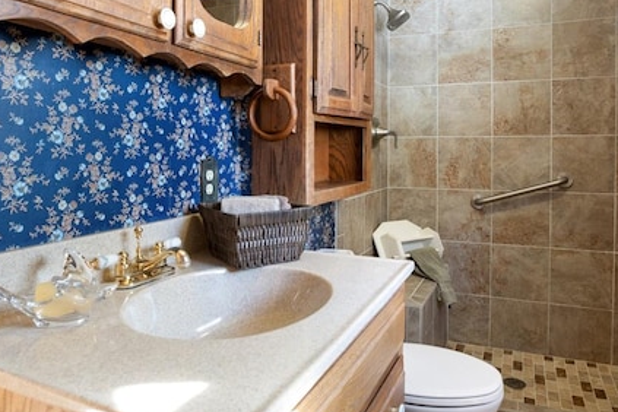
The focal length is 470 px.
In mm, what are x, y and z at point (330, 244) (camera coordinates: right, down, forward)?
(91, 161, 2018)

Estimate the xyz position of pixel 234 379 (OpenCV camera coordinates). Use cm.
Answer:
(-9, 21, 60)

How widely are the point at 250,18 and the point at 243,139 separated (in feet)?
1.30

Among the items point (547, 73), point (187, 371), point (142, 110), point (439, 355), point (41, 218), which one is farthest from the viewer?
point (547, 73)

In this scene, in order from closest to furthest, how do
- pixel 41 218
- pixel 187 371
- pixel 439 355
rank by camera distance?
pixel 187 371
pixel 41 218
pixel 439 355

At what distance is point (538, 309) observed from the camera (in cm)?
264

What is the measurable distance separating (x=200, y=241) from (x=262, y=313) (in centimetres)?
30

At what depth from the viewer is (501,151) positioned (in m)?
2.62

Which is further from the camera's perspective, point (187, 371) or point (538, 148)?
point (538, 148)

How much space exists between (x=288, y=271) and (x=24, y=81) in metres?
0.68

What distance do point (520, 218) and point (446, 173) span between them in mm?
464

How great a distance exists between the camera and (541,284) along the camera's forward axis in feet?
8.61

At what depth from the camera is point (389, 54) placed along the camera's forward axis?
2.80 meters

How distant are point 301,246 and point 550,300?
1945 mm

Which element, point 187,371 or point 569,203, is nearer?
point 187,371

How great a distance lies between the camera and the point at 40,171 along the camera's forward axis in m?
0.86

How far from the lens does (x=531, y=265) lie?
263cm

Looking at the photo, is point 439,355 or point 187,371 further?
point 439,355

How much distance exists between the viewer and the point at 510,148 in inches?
103

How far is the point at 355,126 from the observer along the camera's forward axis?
189cm

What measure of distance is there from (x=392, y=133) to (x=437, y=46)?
0.58 meters

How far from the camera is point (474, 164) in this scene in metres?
2.69

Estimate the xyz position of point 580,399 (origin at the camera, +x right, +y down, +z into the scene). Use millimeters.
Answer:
(1224, 869, 2215)
